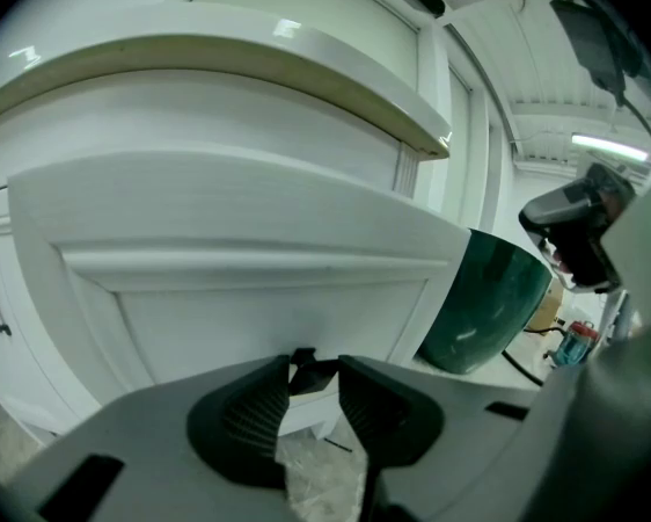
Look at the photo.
farther from camera (the spot at 475,301 vs the spot at 459,369) - The spot at 459,369
far object the spot at 345,154 vs the spot at 444,173 - The spot at 444,173
camera-to-spot at 271,118 distance - 13 centimeters
closer to camera (the spot at 467,214 vs the spot at 428,348) - The spot at 428,348
